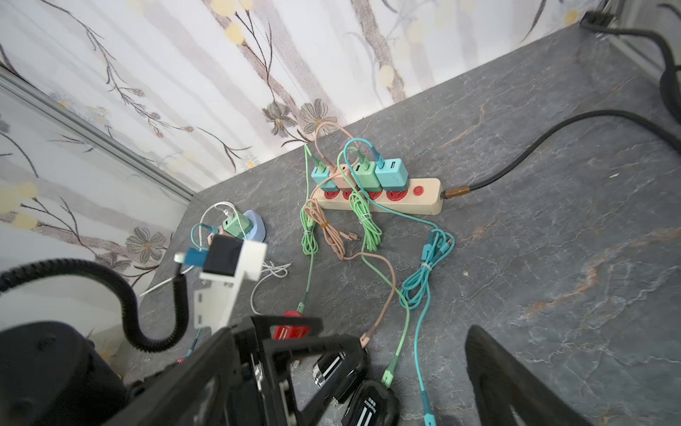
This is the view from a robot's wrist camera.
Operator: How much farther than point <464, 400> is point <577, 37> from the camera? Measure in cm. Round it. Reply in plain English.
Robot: Point <577, 37> is farther from the camera than point <464, 400> by 16 centimetres.
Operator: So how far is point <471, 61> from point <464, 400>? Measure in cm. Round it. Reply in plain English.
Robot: As the crow flies, point <471, 61> to point <464, 400> is 55 centimetres.
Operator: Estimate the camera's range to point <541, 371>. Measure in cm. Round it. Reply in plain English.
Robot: The distance between the lens and point <541, 371> is 23 centimetres.
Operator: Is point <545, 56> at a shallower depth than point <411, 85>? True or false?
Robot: true
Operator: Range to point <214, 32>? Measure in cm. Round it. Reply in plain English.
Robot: Point <214, 32> sits 50 centimetres from the camera.
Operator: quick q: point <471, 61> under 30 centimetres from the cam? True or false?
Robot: false
